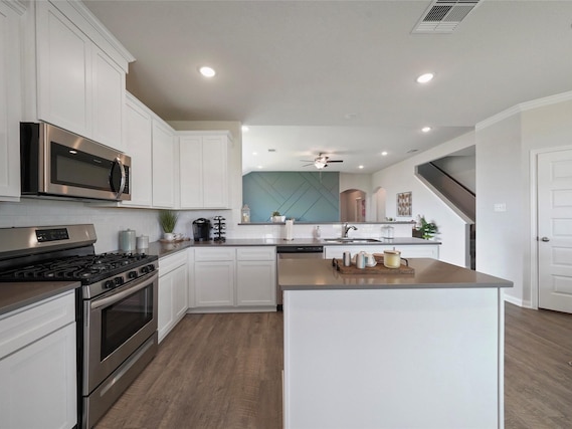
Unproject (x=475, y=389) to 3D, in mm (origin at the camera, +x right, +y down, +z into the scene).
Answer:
(1017, 938, 1303)

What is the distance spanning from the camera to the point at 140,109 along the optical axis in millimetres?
2368

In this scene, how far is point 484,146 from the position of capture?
12.5 feet

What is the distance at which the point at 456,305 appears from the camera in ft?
4.25

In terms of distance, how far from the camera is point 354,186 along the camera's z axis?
959 cm

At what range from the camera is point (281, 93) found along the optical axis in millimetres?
2791

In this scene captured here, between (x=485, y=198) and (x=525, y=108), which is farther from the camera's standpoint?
(x=485, y=198)

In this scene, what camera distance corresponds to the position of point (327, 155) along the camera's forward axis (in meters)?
6.53

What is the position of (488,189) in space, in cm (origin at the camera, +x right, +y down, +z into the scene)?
(311, -39, 375)

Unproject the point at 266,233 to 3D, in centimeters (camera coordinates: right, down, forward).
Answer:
(-29, 29, 362)

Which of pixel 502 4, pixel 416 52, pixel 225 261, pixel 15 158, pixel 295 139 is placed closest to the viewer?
pixel 15 158

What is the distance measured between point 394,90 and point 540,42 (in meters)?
1.13

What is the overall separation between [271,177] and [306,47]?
22.9 feet

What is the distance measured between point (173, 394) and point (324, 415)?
1088mm

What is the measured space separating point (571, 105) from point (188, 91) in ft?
14.8

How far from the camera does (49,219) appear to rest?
1726 mm

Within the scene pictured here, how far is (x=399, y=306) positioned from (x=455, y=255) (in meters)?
4.90

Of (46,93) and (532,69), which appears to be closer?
(46,93)

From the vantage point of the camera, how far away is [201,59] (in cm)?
215

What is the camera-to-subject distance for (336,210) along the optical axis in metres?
9.08

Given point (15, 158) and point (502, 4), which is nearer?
point (15, 158)

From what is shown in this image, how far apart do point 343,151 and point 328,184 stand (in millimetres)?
2961

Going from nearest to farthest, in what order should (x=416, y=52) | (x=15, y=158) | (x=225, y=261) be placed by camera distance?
(x=15, y=158)
(x=416, y=52)
(x=225, y=261)
